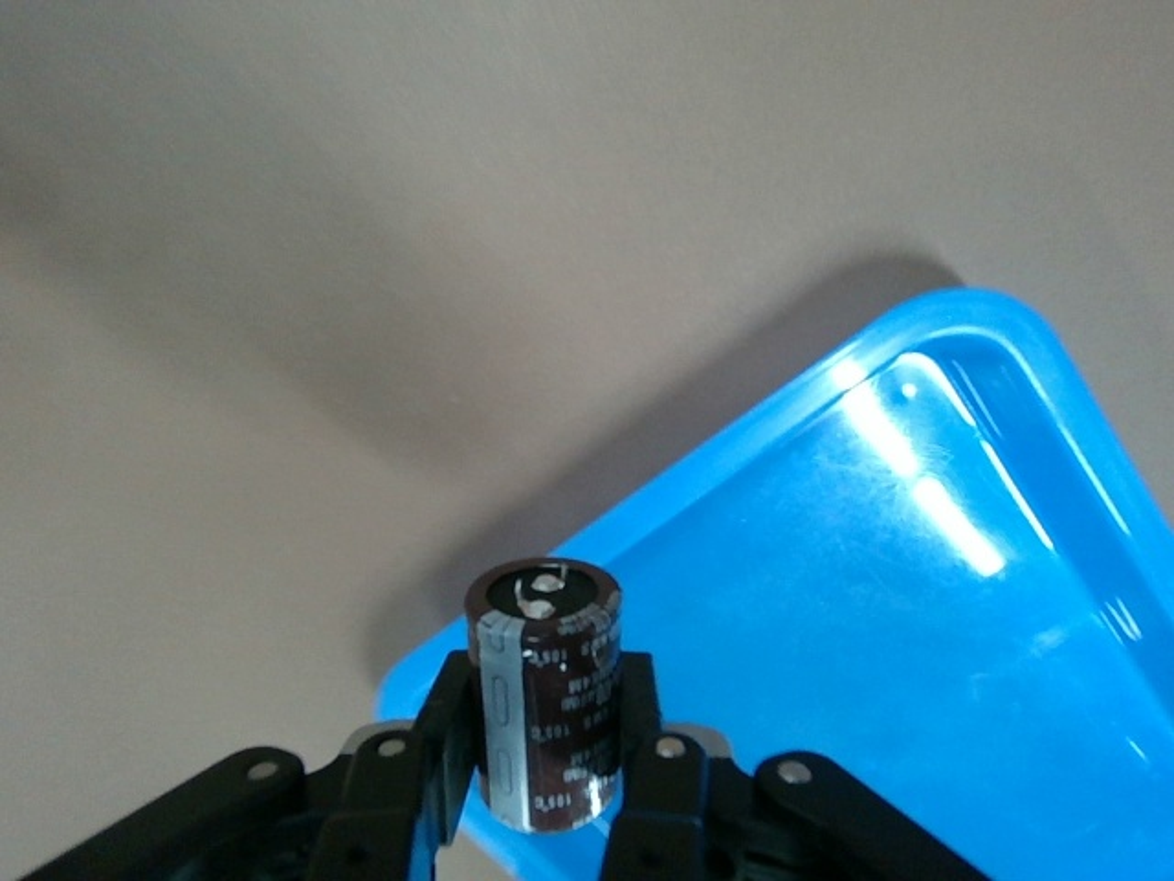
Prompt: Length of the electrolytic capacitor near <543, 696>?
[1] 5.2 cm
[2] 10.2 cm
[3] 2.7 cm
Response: 1

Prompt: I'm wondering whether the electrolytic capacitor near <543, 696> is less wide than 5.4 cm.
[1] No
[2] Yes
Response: 2

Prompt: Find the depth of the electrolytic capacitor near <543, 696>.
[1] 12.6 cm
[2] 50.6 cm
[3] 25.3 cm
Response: 1

